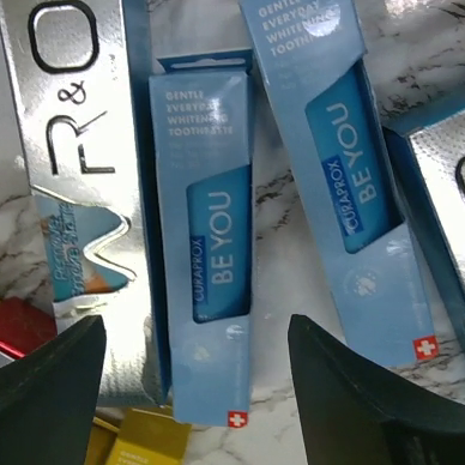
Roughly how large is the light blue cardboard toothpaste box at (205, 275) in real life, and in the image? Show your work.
True span ≈ 16.3 cm
Edges: (200, 55), (210, 424)
Span in the image = √((210 - 200)² + (424 - 55)²) = 369 px
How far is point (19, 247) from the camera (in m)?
0.241
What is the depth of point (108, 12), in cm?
16.0
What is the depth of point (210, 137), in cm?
18.1
